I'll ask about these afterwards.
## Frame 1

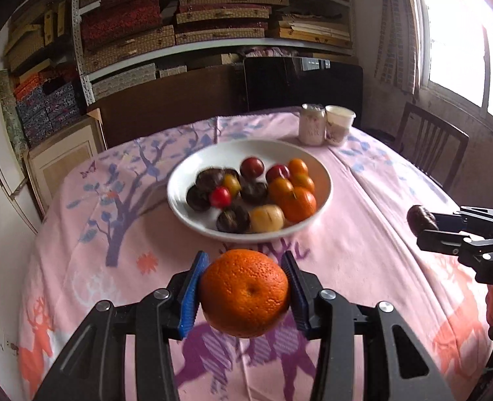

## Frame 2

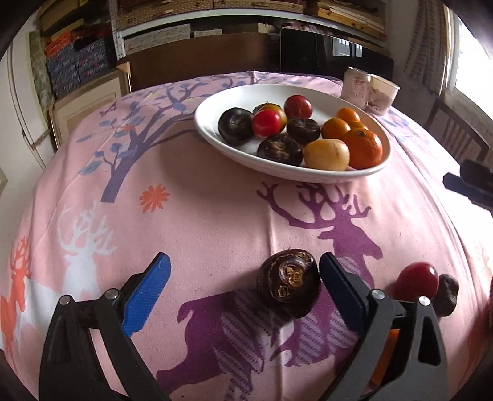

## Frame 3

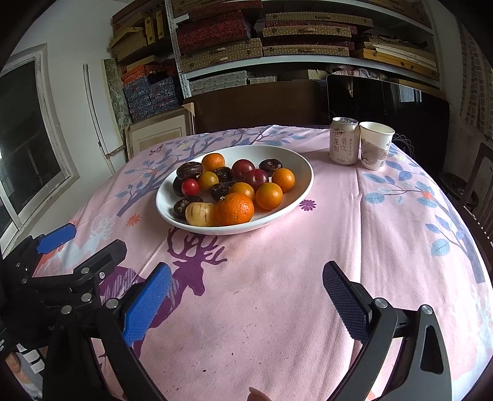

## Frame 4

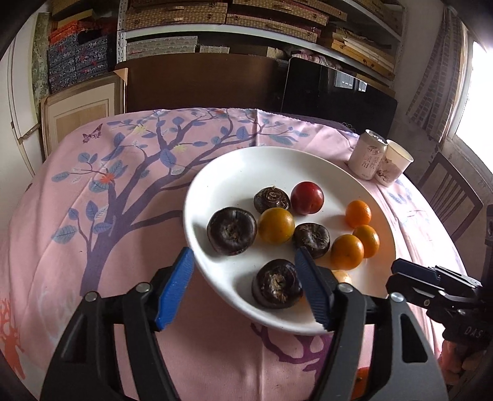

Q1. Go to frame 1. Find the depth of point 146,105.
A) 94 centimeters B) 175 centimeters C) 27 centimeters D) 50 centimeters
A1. A

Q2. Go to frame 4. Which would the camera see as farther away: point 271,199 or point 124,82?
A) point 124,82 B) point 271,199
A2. A

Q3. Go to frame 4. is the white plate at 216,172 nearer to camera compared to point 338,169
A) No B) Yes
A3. B

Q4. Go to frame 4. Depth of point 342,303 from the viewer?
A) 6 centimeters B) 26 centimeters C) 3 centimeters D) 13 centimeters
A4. A

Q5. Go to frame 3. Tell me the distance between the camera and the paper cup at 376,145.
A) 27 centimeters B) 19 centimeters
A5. A

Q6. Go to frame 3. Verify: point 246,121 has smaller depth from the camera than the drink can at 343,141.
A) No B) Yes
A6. A

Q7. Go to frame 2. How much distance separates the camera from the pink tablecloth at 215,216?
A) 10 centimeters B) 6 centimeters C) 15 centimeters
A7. C

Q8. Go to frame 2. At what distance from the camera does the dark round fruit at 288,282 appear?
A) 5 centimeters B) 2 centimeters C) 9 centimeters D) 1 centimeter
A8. C

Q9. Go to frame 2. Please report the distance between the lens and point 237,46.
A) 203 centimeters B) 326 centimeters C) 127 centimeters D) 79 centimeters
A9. D

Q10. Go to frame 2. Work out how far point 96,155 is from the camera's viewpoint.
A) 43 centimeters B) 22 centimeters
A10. B

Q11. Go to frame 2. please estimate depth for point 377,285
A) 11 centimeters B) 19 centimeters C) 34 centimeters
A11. A

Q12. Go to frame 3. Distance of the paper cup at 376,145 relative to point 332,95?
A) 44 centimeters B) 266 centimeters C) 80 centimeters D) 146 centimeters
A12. C

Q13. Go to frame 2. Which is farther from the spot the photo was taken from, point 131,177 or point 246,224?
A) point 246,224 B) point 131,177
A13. B

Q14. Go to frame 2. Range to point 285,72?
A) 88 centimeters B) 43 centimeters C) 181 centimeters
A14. A

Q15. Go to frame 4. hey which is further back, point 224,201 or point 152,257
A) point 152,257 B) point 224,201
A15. B

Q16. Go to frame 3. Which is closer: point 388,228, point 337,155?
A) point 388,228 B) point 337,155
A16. A

